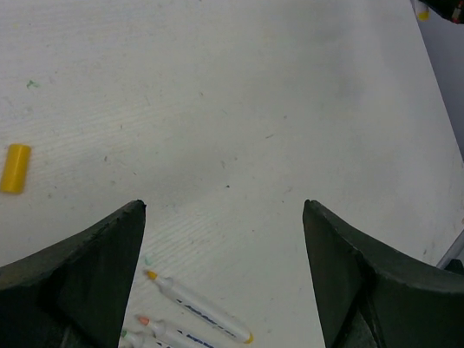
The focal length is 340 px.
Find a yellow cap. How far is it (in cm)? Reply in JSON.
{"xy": [13, 177], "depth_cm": 20.9}
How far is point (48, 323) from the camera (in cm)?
7.3
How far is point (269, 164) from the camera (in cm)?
33.7
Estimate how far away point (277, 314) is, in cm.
31.6
